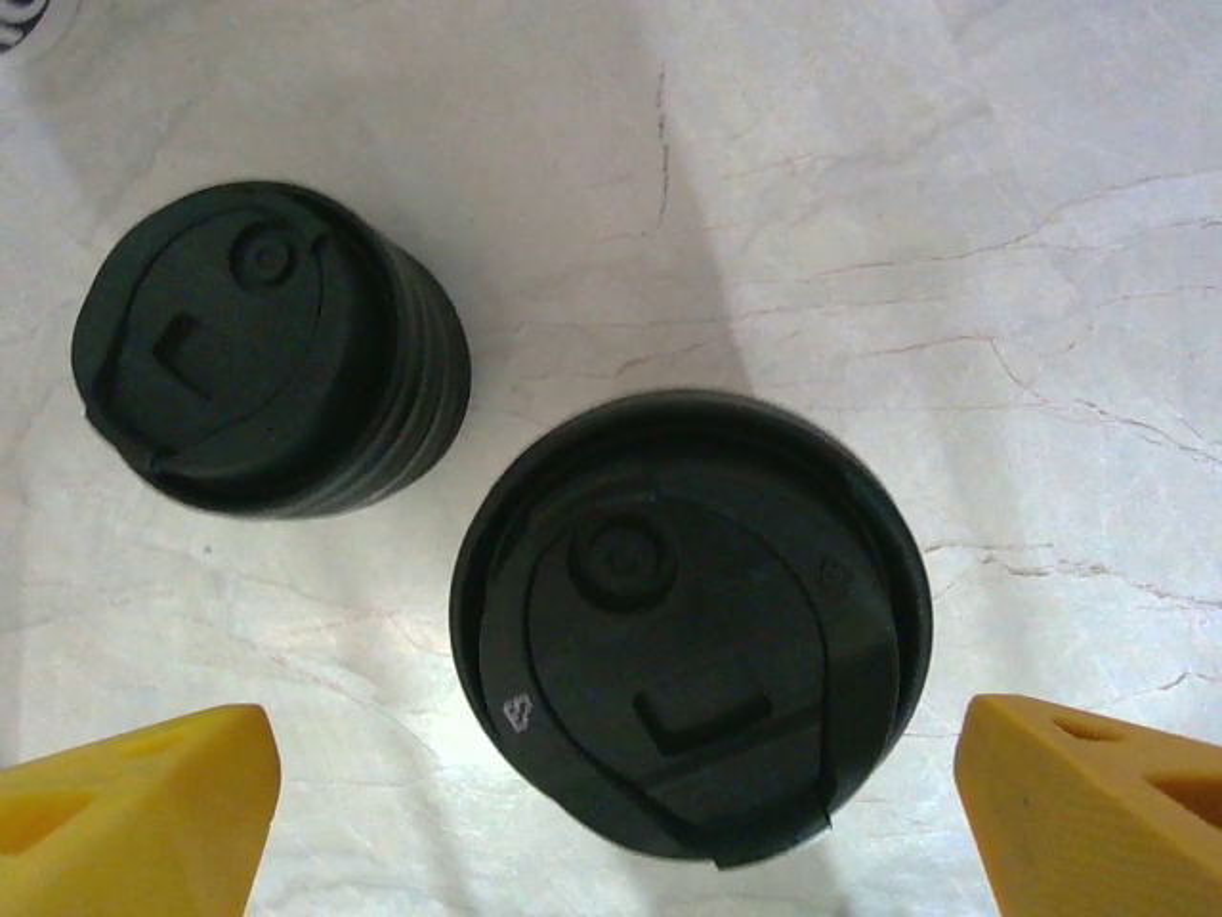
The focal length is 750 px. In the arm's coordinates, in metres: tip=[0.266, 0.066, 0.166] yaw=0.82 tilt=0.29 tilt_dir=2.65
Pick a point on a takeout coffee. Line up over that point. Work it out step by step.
Takeout coffee: pixel (688, 619)
Spot straight below the gripper: (628, 628)
Error right in the image ≈ 0.010 m
Error up in the image ≈ 0.002 m
Image right, in the arm's axes = (cos(yaw), sin(yaw)) = (cos(0.82), sin(0.82)) = (0.682, 0.731)
Image up, in the arm's axes = (-sin(yaw), cos(yaw)) = (-0.731, 0.682)
Move = error right · image right + error up · image up = 0.010 · (0.682, 0.731) + 0.002 · (-0.731, 0.682) = (0.005, 0.009) m
New position = tip + move = (0.266, 0.066) + (0.005, 0.009) = (0.271, 0.075) m
Distance to move = √(0.005² + 0.009²) = 0.010 m
Already lined up (within 0.02 m)? 0.010 < 0.02, so yes
